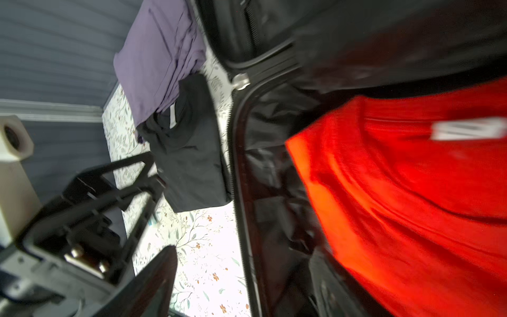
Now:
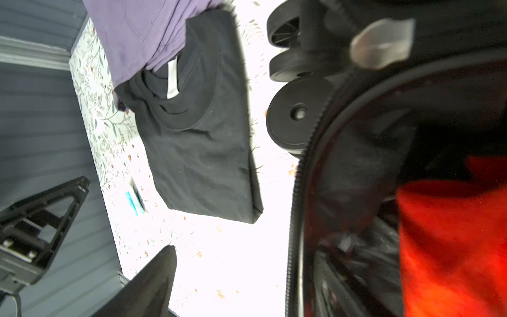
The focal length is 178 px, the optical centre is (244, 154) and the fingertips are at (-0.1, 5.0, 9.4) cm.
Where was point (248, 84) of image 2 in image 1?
[217, 112]
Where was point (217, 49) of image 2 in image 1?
[197, 94]
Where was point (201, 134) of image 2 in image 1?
[191, 148]
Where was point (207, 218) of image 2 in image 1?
[201, 212]
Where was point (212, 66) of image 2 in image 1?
[195, 104]
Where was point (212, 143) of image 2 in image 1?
[199, 152]
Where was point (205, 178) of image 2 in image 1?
[196, 178]
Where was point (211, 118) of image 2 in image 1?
[197, 136]
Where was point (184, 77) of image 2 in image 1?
[179, 113]
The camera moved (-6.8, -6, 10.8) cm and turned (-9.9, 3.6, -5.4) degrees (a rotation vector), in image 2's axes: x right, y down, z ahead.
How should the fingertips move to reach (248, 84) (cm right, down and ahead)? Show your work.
In image 1: (217, 112)
Lens distortion: small
With the camera's turn undone = (217, 112) rotated by (9.9, -3.6, 5.4) degrees = (209, 74)
Parallax in x = 209 - 248 = -39 px
Pixels from centre = 209 - 244 = -35 px
Depth = (focal length * move right - pixels from centre * move ahead) / parallax = (178 * (-6.8) - (-35) * 10.8) / (-39) = (-1210.4 - (-378)) / (-39) = -832.4 / (-39) = 21.3 cm
Right of the camera ≈ 0.5 cm
Down from the camera ≈ -7.9 cm
From the fingertips = (right, down, depth) - fingertips = (0.5, -7.9, 21.3) - (-0.1, 5.0, 9.4) = (0.6, -12.9, 11.9) cm
Is that point where the fingertips would close? no
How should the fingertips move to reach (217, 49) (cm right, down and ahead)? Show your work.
In image 1: (197, 94)
Lens distortion: small
With the camera's turn undone = (197, 94) rotated by (9.9, -3.6, 5.4) degrees = (188, 50)
Parallax in x = 188 - 217 = -29 px
Pixels from centre = 188 - 244 = -56 px
Depth = (focal length * move right - pixels from centre * move ahead) / parallax = (178 * (-6.8) - (-56) * 10.8) / (-29) = (-1210.4 - (-604.8)) / (-29) = -605.6 / (-29) = 20.9 cm
Right of the camera ≈ -3.2 cm
Down from the camera ≈ -11.6 cm
From the fingertips = (right, down, depth) - fingertips = (-3.2, -11.6, 20.9) - (-0.1, 5.0, 9.4) = (-3.1, -16.6, 11.5) cm
Is that point where the fingertips would close? no
